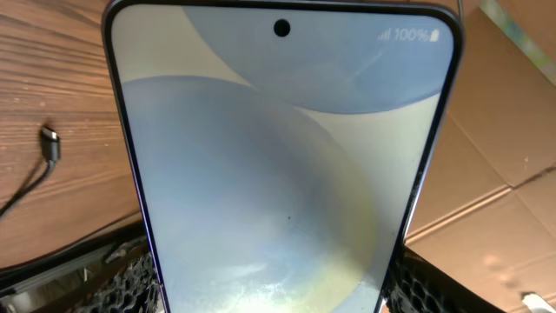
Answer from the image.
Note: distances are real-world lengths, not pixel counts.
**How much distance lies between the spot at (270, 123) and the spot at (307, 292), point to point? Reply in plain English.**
My estimate is 58 mm.

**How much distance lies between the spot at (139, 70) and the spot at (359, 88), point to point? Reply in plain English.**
My estimate is 49 mm.

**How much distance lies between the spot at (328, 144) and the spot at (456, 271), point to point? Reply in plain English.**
My estimate is 1004 mm.

